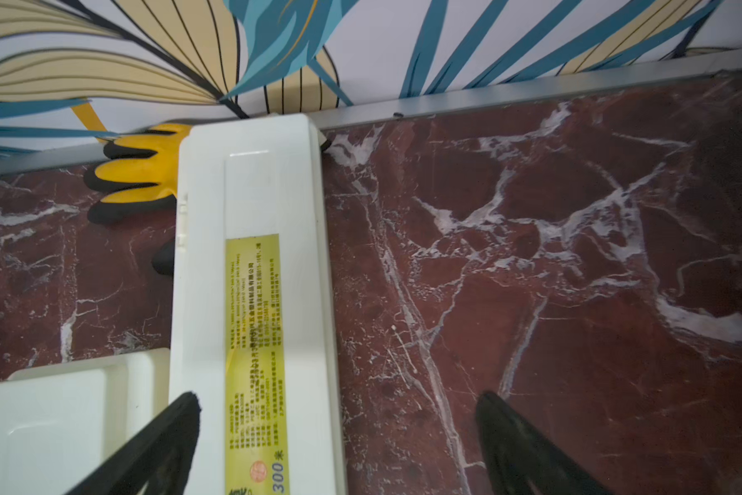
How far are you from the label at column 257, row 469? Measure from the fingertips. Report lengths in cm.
7.0 cm.
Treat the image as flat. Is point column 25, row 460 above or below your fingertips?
Below.
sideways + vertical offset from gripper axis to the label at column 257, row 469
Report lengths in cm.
Left: 3.7 cm, down: 5.8 cm.
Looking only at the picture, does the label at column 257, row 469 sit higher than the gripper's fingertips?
No.
